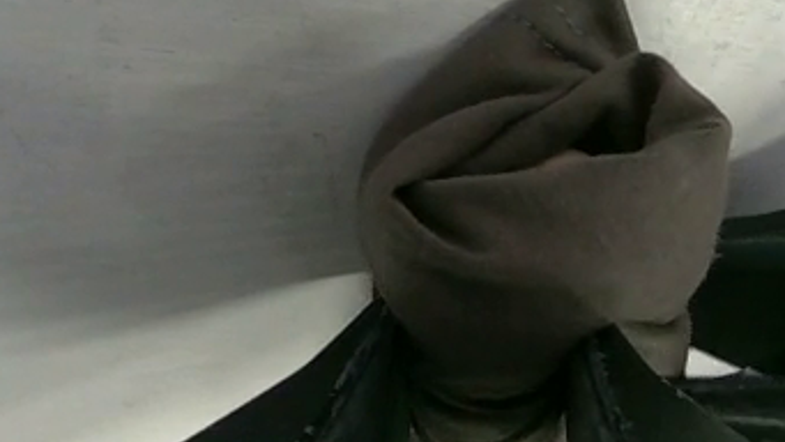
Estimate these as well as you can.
range to the olive cloth at (544, 183) from gripper tips (cm): 4
